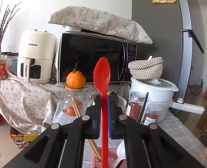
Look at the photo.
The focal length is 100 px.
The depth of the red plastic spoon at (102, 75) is 5.5in.
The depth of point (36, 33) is 14.6in.
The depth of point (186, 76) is 16.7in.
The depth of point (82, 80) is 15.2in.
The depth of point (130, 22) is 19.0in.
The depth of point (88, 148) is 10.0in.
